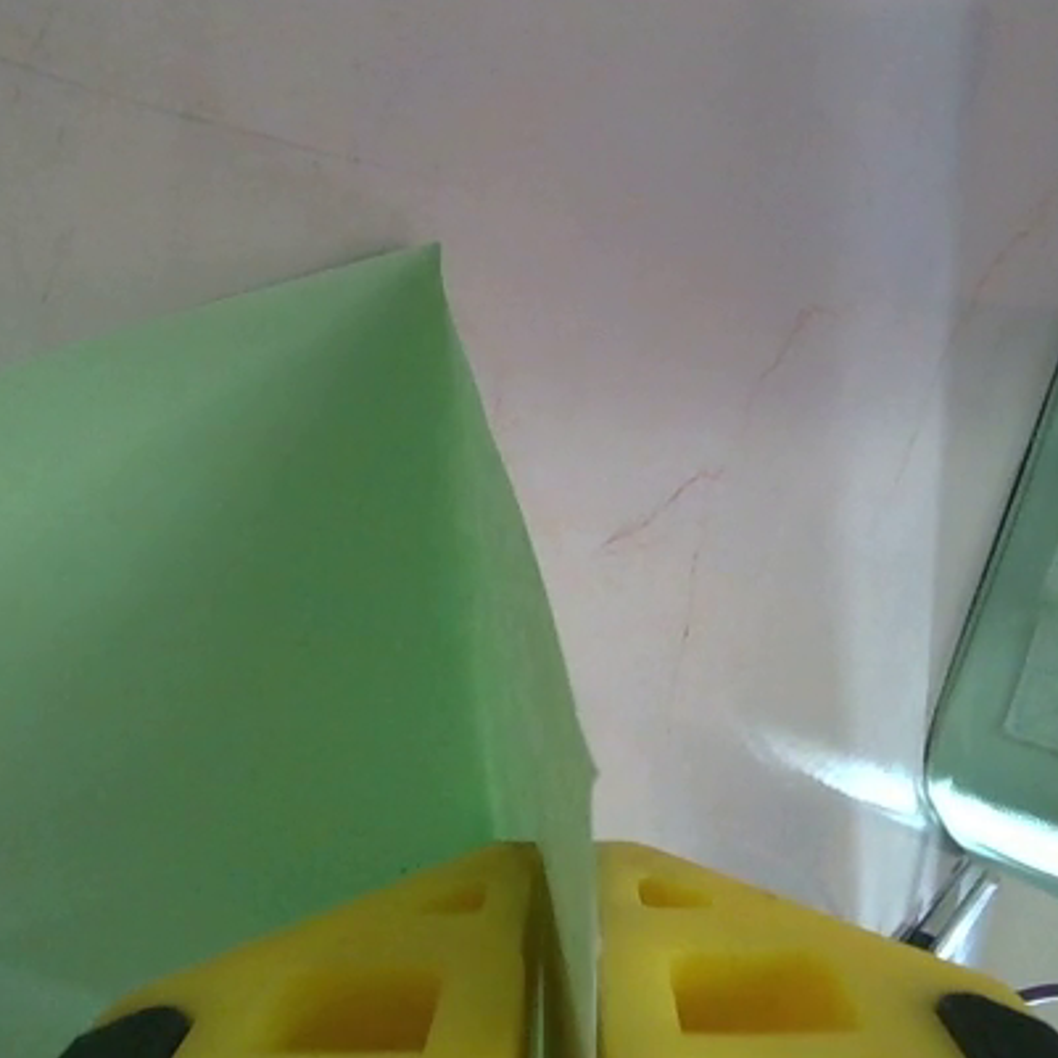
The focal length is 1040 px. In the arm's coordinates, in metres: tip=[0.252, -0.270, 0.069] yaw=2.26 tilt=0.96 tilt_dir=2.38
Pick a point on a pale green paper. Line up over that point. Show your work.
Pale green paper: pixel (98, 750)
Going straight down, the gripper lands at: (190, 715)
Offset right in the picture ≈ -0.011 m
Offset up in the picture ≈ 0.001 m
Picture right, in the arm's axes = (cos(yaw), sin(yaw)) = (cos(2.26), sin(2.26)) = (-0.636, 0.772)
Picture up, in the arm's axes = (-sin(yaw), cos(yaw)) = (-0.772, -0.636)
Move = offset right × picture right + offset up × picture up = -0.011 × (-0.636, 0.772) + 0.001 × (-0.772, -0.636) = (0.006, -0.009) m
Target = tip + move = (0.252, -0.270) + (0.006, -0.009) = (0.258, -0.279) m
Length of the move = √(0.006² + (-0.009)²) = 0.011 m
Lined up already (within 0.02 m)? 0.011 < 0.02, so yes
